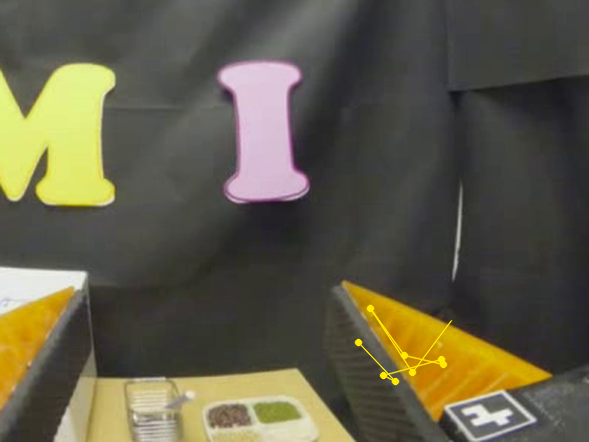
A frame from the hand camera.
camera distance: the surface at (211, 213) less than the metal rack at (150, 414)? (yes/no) no
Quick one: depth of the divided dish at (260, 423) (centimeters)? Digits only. 70.8
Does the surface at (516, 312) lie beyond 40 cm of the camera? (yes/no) yes
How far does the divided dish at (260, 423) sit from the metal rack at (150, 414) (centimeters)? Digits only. 16.6
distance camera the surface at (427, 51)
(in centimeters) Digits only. 99.7
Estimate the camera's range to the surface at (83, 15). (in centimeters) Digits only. 76.8
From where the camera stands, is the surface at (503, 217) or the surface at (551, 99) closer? surface at (551, 99)
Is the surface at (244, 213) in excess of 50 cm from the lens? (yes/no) yes
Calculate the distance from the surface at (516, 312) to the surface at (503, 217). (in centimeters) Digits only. 22.8
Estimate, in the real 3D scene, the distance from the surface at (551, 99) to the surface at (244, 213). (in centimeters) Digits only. 63.6
